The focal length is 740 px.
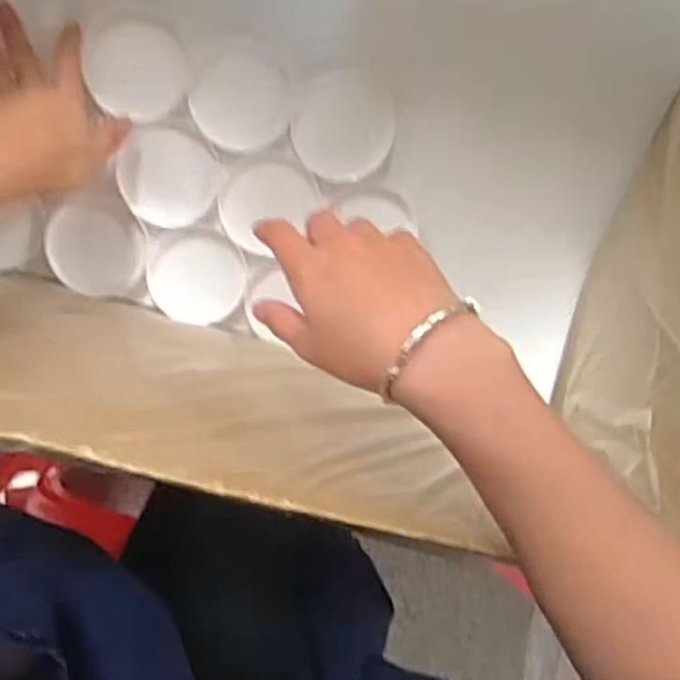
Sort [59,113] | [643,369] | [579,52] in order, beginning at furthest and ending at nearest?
[579,52] → [643,369] → [59,113]

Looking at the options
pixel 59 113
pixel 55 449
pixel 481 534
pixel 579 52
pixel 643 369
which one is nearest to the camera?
pixel 55 449

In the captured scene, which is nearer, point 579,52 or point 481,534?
point 481,534

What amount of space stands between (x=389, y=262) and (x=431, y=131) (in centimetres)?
28.6

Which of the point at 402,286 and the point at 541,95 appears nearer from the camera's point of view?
the point at 402,286

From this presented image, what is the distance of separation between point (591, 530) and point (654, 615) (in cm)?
4.3

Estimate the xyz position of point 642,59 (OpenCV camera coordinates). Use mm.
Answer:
(216, -200, 554)

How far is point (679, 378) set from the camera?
469 mm

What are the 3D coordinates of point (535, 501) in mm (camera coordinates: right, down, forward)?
(83, 69, 318)

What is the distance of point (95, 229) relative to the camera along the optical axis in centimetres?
56.5

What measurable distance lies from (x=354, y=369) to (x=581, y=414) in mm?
289

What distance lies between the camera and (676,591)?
1.044 feet

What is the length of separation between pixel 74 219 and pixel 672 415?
440mm

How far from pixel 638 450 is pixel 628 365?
7.1 centimetres

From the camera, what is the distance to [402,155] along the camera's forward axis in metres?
0.617

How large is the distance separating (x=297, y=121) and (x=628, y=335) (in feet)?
0.945

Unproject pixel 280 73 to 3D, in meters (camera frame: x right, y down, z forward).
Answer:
(-0.044, -0.196, 0.553)

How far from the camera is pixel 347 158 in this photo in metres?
0.576

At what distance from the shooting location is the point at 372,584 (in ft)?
1.891

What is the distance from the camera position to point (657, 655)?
12.36 inches

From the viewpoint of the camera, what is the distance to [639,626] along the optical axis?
31.4 cm

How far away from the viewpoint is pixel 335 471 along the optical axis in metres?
0.377

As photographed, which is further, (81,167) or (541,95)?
(541,95)
